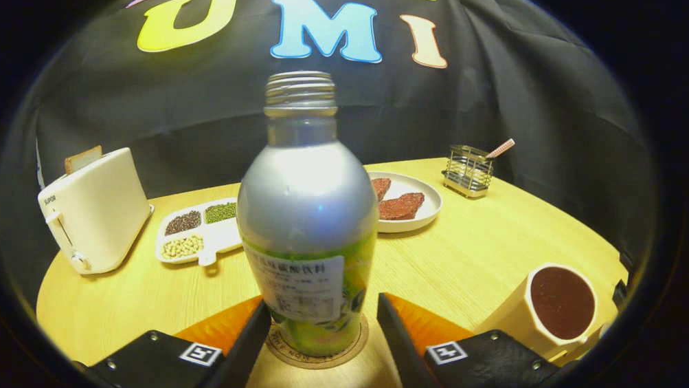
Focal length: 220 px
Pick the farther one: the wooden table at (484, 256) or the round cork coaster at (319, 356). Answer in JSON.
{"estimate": "wooden table"}
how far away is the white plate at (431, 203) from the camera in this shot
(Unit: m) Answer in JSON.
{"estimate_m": 0.349}
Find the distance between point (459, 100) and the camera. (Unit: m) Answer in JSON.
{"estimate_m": 0.756}
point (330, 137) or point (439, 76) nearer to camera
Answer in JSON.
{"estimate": "point (330, 137)"}
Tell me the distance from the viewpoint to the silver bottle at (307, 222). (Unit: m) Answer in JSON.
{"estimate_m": 0.073}
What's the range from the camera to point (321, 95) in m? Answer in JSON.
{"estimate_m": 0.076}
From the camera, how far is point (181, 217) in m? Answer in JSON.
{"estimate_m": 0.298}
